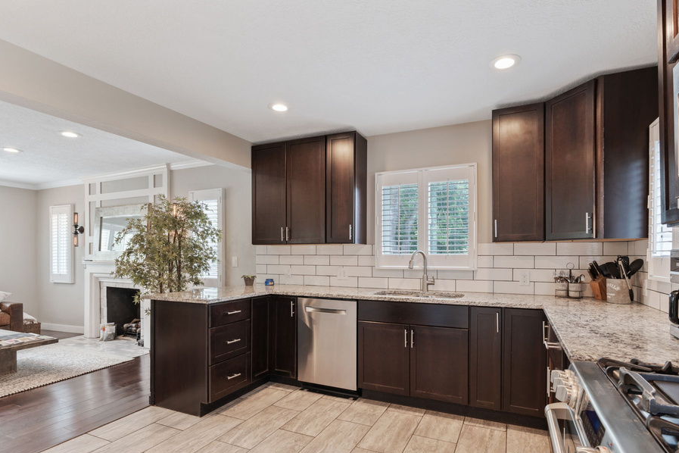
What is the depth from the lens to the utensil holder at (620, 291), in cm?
244.5
